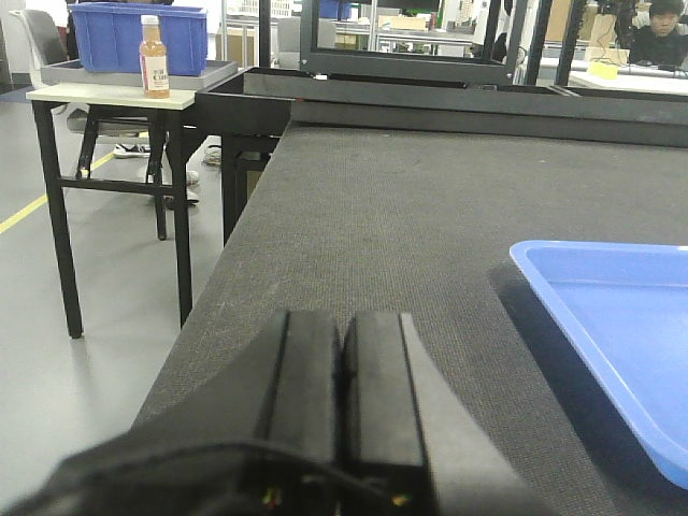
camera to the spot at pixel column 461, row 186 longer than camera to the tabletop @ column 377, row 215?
Yes.

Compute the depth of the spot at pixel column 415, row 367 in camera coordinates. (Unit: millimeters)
Approx. 93 mm.

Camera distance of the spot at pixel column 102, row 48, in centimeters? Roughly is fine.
Approx. 133 cm.

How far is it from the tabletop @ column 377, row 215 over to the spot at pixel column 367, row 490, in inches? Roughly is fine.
Approx. 21 in.

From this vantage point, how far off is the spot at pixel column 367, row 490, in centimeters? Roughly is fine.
Approx. 7 cm.

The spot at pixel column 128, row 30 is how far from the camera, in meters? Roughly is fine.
Approx. 1.31 m.

